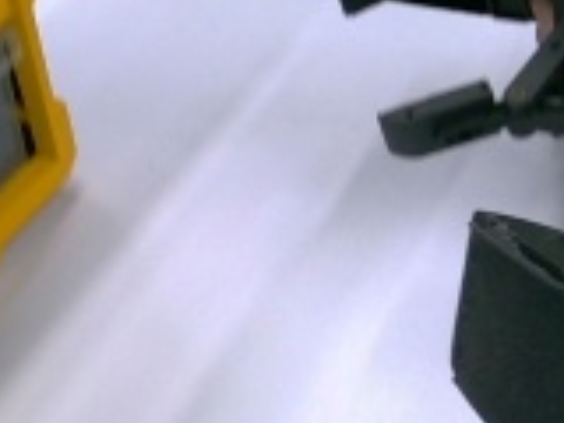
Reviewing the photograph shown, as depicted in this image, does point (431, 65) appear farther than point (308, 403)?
Yes

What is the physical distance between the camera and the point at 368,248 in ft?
1.24

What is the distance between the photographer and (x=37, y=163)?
0.38m

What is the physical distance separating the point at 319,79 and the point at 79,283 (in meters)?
0.20

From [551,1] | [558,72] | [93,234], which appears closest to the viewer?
[558,72]

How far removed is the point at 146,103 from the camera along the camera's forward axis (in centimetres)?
45.8

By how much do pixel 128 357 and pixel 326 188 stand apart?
0.14 meters

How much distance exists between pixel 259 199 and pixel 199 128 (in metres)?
0.07

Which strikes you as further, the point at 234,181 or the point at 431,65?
the point at 431,65

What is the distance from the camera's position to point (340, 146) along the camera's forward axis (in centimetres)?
43.3

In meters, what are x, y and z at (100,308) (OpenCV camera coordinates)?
(-0.083, 0.045, 0.345)

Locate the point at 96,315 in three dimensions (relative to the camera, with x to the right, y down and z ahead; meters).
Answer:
(-0.084, 0.048, 0.343)

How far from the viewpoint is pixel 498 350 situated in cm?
9.8

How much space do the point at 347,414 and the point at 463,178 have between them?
0.502ft

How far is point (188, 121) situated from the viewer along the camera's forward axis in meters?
0.45

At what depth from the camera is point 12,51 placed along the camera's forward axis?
0.33m

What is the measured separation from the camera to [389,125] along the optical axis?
31.0 cm

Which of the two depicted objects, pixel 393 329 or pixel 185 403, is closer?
pixel 185 403

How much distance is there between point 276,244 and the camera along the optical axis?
0.38 metres

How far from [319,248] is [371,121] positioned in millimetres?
101

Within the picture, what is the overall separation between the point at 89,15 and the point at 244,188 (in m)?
0.21

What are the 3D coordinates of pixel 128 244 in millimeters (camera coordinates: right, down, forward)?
(-76, 17, 375)

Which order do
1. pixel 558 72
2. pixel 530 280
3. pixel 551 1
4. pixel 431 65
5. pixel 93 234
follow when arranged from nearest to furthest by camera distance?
pixel 530 280 < pixel 558 72 < pixel 551 1 < pixel 93 234 < pixel 431 65
